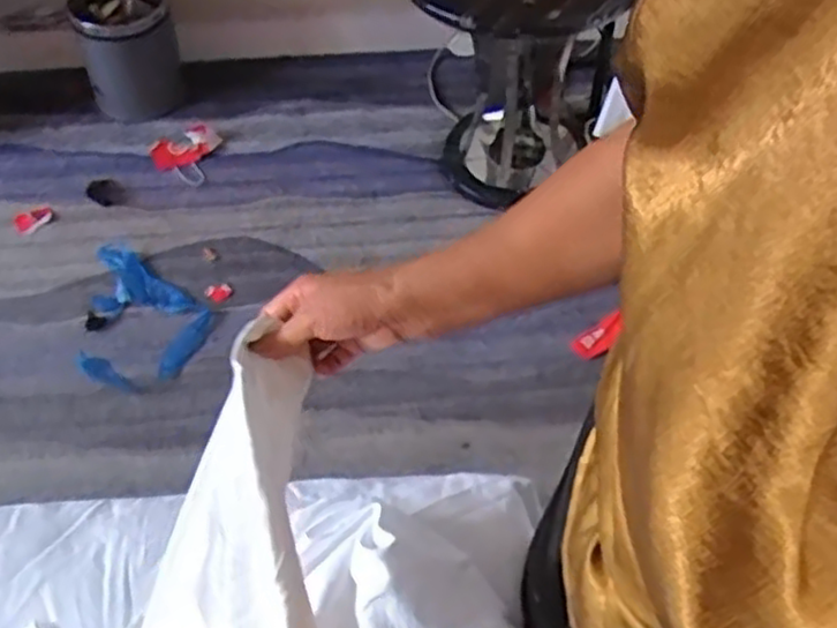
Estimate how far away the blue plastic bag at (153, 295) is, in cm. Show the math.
Opposite edges: (97, 252), (208, 337)
Physical size ≈ 27.2 cm
Apparent size = √((208 − 97)² + (337 − 252)²) = 140 px
Focal length ≈ 790 px
Distance = focal length × physical size / apparent size = 790 × 27.2 / 140 = 153.5 cm
